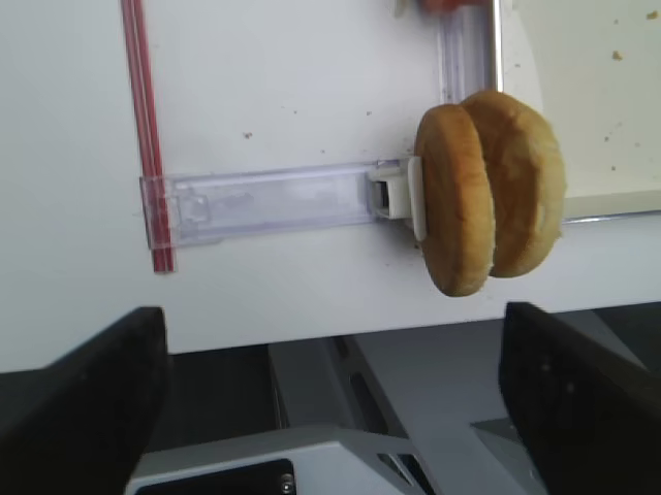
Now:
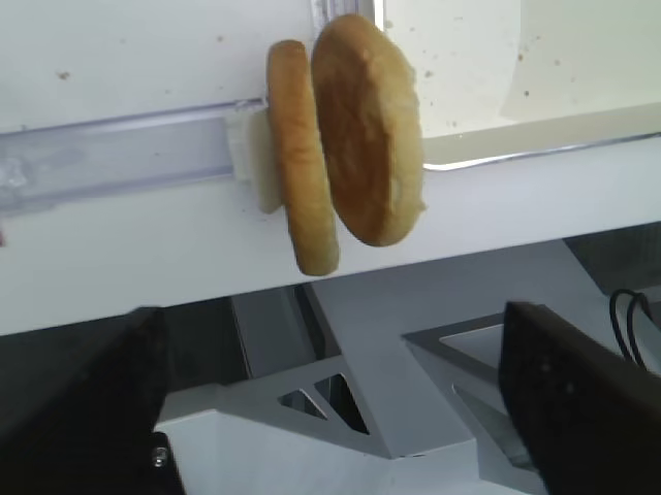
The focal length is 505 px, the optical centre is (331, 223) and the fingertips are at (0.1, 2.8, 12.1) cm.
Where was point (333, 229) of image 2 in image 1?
[491, 243]
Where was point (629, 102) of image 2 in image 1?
out of view
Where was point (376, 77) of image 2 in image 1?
[524, 127]
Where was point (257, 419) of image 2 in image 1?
[367, 462]
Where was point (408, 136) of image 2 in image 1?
[554, 169]
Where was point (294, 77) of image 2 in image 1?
[463, 124]
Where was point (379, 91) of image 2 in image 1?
[528, 136]
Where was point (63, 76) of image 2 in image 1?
[247, 136]
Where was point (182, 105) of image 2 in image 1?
[335, 162]
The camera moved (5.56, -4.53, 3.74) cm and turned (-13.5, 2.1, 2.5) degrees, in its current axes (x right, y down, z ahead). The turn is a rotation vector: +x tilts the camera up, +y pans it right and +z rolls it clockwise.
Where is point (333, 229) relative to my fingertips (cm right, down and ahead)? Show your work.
Match in image 1: (491, 243)
Lens distortion: small
Without the rotation = (491, 243) rotated by (13.5, -2.1, -2.5) degrees = (472, 116)
Parallax in x = 472 - 333 = 139 px
Pixels from centre = 472 - 331 = 141 px
Depth = (focal length × move right - pixels from centre × move ahead) / parallax = (505 × 5.56 - 141 × 3.74) / 139 = (2807.8 - 527.34) / 139 = 2280.46 / 139 = 16.4 cm
Right of the camera = (x - centre x) × depth / focal length = (333 - 331) × 16.4 / 505 = 0.1 cm
Down from the camera = (y - centre y) × depth / focal length = (229 - 223) × 16.4 / 505 = 0.2 cm
Offset = (right, down, depth) - fingertips = (0.1, 0.2, 16.4) - (0.1, 2.8, 12.1) = (0.0, -2.6, 4.3) cm
Between the fingers? no
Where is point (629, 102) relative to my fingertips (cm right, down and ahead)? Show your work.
Match in image 1: out of view, so can't triangulate
Estimated depth ≈ 26.4 cm
Right of the camera ≈ 15.4 cm
Down from the camera ≈ -6.3 cm
Offset = (right, down, depth) - fingertips = (15.4, -6.3, 26.4) - (0.1, 2.8, 12.1) = (15.3, -9.1, 14.3) cm
Between the fingers? no
